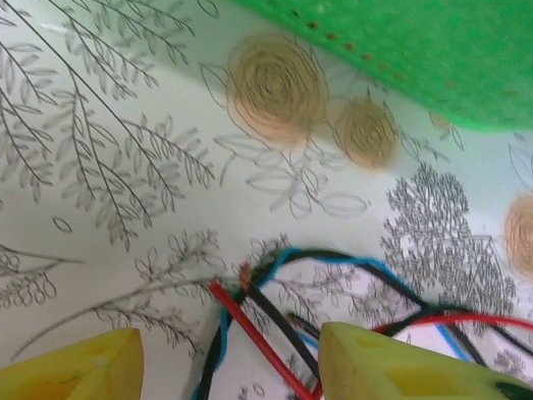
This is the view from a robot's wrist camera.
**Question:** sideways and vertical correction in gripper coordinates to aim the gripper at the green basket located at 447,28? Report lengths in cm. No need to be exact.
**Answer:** Right by 5 cm, then up by 7 cm

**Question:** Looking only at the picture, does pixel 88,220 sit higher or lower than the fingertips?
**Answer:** Higher

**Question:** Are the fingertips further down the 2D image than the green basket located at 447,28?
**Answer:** Yes

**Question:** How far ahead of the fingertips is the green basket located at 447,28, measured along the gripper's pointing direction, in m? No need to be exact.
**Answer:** 0.04 m

